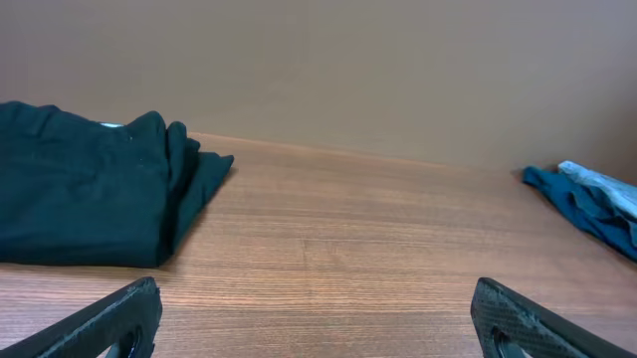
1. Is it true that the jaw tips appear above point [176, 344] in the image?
Yes.
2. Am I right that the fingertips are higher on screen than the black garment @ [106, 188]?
No.
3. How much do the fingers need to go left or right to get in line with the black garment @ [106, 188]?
Left 221 millimeters.
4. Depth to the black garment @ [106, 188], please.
About 334 millimeters.
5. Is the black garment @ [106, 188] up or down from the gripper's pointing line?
Down.
